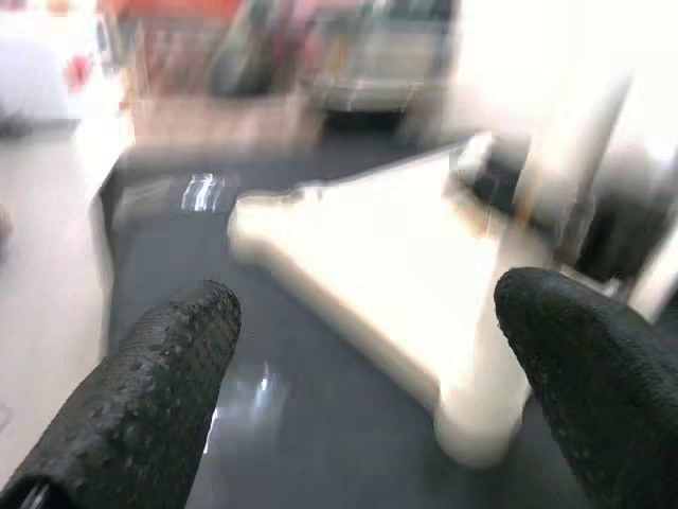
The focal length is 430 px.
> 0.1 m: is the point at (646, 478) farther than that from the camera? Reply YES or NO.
NO
